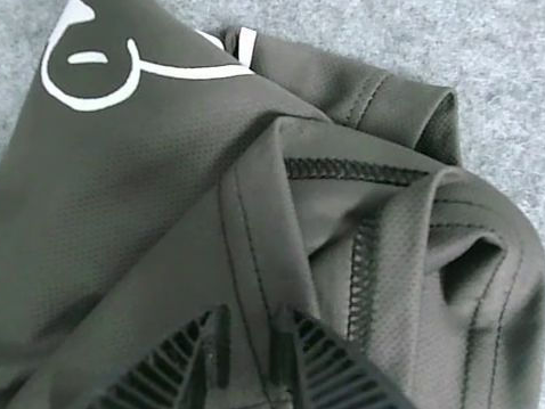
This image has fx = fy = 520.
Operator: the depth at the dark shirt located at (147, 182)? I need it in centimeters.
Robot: Approximately 14.8 cm.
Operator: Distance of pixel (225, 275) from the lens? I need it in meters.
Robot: About 0.131 m from the camera.
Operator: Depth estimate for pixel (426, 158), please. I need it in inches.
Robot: Pixel (426, 158) sits about 5.5 in away.
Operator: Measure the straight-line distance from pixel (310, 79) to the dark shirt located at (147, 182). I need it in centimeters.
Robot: My estimate is 6.4 cm.
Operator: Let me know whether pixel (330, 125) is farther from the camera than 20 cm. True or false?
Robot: False.
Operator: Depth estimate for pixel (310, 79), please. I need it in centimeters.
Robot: Roughly 17.2 cm.
